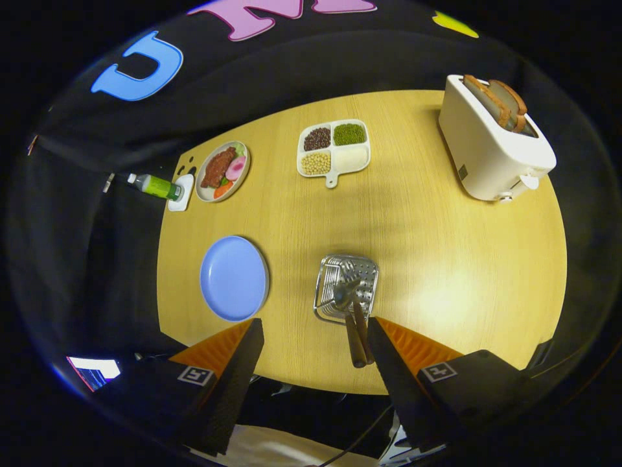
**Please tell me whether the surface at (x=390, y=290) or the surface at (x=309, y=151) is farther from the camera.**
the surface at (x=309, y=151)

**What's the camera depth reading for the surface at (x=291, y=102)?**
roughly 55.7cm

**is the surface at (x=345, y=98) behind the surface at (x=422, y=226) depth-wise**
yes

**Please tell me the depth of the surface at (x=216, y=237) as seen from the camera.**
roughly 51.2cm

**how far is the surface at (x=291, y=102) from the surface at (x=203, y=207) in real life**
roughly 46.6cm

**How far does the surface at (x=203, y=207) lie from the point of view of this shot?**
roughly 56.8cm

